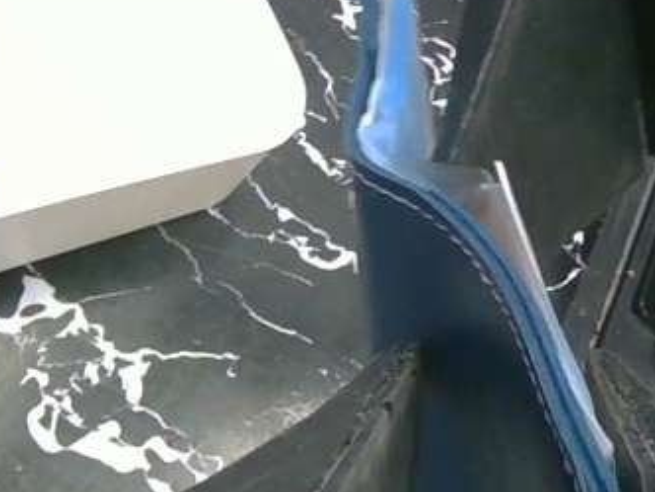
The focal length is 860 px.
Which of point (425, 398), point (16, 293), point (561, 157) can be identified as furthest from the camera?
point (16, 293)

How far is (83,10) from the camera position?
0.41m

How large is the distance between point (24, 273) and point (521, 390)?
320mm

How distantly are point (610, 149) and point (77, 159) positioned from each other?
0.29 metres

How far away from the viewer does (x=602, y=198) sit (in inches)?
6.95

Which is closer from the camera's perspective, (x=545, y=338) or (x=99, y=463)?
(x=545, y=338)

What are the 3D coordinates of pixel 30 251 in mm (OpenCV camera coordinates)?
(-116, 3, 377)

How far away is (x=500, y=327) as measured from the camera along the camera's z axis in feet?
0.38

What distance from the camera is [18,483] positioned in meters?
0.37

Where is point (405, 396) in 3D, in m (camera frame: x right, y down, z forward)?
(0.012, 0.022, 0.125)

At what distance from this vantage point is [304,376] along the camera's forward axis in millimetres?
430

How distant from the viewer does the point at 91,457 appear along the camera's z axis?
38.0 centimetres

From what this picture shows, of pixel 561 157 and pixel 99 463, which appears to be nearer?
pixel 561 157

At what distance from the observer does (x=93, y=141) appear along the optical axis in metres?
0.42

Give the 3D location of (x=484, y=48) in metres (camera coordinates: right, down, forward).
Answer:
(0.028, -0.035, 0.149)

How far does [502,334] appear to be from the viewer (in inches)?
4.49

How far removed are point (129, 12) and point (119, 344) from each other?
0.15 metres

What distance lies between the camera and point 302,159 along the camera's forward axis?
0.47m

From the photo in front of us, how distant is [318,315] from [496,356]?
329mm

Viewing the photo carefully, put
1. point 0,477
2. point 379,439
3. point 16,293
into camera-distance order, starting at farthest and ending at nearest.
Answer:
point 16,293, point 0,477, point 379,439

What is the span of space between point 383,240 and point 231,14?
0.29 metres

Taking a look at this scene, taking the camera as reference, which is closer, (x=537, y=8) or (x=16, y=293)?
(x=537, y=8)

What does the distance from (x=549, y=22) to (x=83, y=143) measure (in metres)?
0.30
